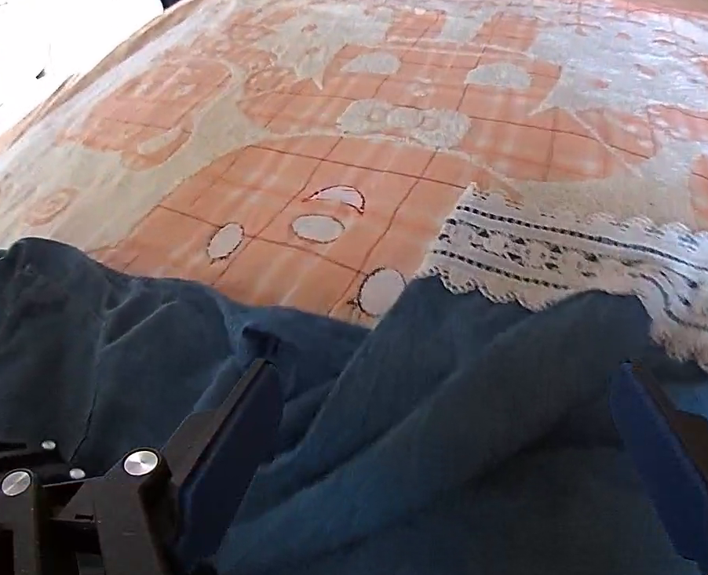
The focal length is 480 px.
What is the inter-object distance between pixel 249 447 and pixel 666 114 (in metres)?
0.359

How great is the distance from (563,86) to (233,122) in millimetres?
284

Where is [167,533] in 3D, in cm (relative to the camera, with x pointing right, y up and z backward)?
(-3.3, -4.1, -6.9)

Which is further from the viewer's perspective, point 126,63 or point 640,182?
point 126,63

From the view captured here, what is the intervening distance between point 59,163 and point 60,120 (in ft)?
0.461

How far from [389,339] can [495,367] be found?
0.157 feet

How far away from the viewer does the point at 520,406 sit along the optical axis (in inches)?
6.37

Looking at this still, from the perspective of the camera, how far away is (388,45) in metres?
0.450

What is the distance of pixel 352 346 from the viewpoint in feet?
0.681

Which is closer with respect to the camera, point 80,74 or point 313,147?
point 313,147

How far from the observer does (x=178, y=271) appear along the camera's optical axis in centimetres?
29.6

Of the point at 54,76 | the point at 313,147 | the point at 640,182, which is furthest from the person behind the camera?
the point at 54,76

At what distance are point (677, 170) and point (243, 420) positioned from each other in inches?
11.61

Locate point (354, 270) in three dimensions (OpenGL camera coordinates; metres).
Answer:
(0.000, 0.009, -0.266)

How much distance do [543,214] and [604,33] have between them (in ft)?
1.011

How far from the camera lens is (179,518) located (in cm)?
7.2

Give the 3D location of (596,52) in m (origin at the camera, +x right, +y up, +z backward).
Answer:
(0.221, 0.219, -0.369)

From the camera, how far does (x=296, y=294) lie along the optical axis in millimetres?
264

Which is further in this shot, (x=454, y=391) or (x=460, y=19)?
(x=460, y=19)

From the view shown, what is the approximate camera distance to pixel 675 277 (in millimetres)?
189

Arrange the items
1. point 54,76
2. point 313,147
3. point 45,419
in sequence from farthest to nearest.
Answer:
point 54,76 > point 313,147 > point 45,419

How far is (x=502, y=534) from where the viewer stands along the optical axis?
149 mm

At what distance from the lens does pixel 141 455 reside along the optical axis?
8.1 centimetres
